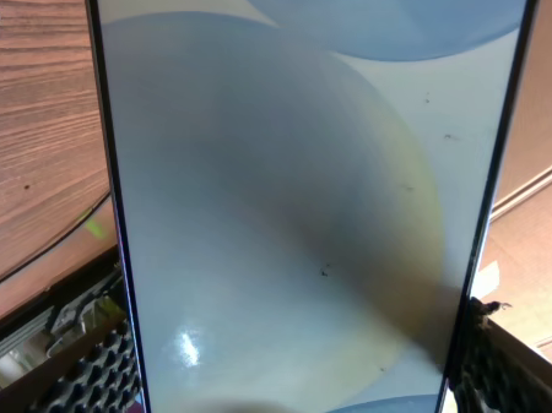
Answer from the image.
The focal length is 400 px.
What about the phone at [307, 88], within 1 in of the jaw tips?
Nope
